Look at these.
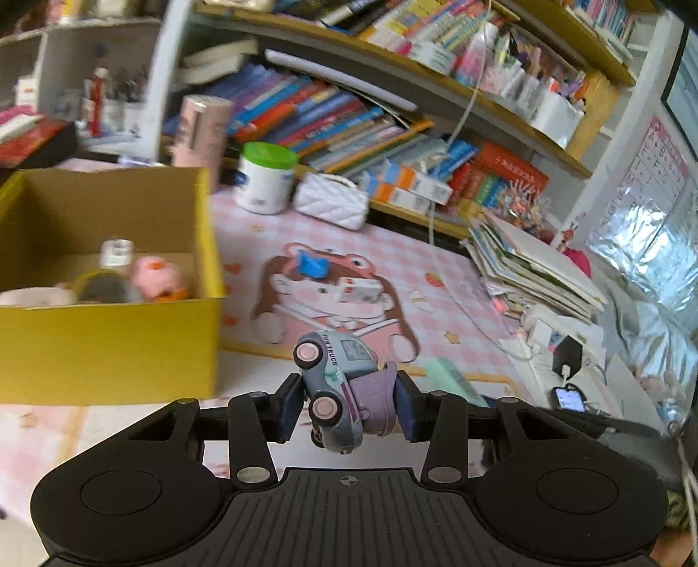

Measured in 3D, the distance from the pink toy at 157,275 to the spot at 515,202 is seventy-one centimetres.
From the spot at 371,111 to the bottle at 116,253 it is fifty-three centimetres.
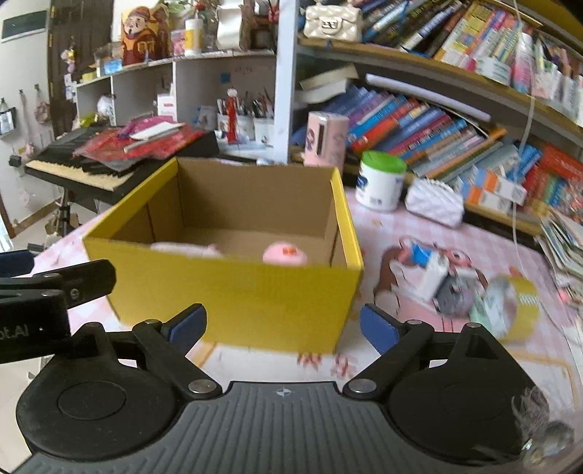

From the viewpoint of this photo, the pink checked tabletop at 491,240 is forty-six centimetres away.
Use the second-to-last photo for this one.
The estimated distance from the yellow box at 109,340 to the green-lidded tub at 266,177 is thirty-seven centimetres.
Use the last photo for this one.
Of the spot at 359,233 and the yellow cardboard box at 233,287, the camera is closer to the yellow cardboard box at 233,287.
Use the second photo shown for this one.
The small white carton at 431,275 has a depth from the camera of thirty centimetres.
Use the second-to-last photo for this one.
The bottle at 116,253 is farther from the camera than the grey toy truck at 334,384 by twelve centimetres.
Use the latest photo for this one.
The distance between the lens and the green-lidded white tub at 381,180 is forty-eight centimetres.
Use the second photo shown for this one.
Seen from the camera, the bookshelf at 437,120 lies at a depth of fifty-one centimetres.
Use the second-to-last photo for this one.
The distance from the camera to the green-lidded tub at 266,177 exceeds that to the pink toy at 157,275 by twenty centimetres.
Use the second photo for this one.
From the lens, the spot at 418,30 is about forty-one centimetres away.
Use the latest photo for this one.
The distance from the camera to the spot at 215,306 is twenty-two centimetres.
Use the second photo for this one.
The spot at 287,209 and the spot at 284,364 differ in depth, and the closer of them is the spot at 284,364.
